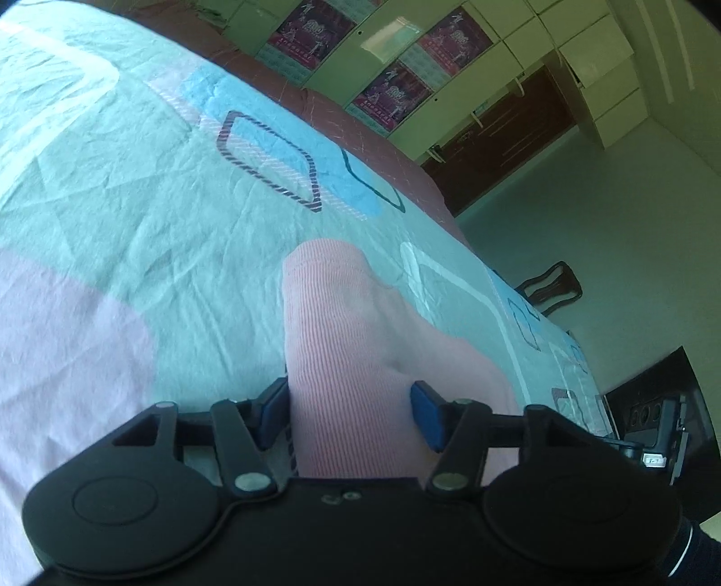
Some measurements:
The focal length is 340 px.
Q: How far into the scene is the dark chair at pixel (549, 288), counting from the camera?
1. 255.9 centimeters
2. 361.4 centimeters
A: 1. 255.9 centimeters
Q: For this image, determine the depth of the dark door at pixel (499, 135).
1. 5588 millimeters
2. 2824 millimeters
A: 2. 2824 millimeters
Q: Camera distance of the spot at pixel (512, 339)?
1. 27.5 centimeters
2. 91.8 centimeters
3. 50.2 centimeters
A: 3. 50.2 centimeters
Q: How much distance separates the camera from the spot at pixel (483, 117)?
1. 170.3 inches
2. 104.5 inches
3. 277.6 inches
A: 2. 104.5 inches
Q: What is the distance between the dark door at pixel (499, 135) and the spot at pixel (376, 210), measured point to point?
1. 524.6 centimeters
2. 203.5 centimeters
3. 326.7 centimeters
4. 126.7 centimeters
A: 3. 326.7 centimeters
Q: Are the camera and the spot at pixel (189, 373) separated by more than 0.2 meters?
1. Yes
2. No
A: 2. No
